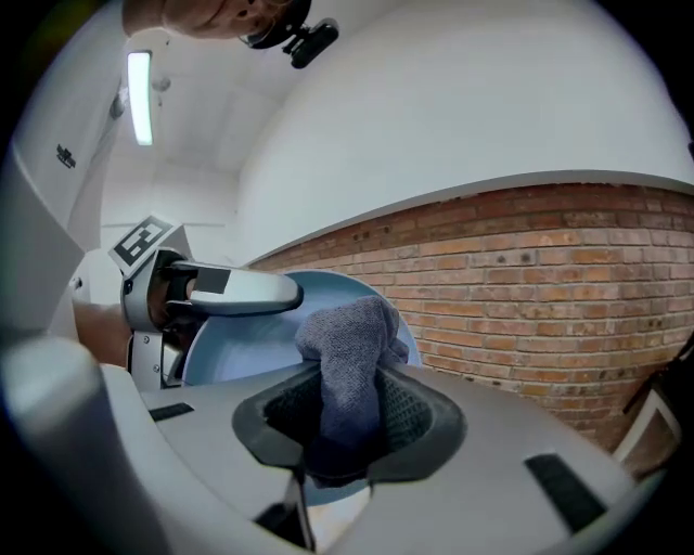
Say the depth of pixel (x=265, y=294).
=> 10.8 centimeters
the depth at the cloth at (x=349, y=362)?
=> 8.6 centimeters
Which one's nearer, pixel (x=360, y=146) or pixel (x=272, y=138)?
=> Pixel (x=360, y=146)
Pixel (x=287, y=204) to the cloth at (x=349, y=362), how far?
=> 139.7 centimeters
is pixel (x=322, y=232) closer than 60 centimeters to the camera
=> No
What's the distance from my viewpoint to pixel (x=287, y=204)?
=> 122.8 centimeters
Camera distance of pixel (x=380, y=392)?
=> 8.9 centimeters
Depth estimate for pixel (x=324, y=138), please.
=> 86.1 centimeters
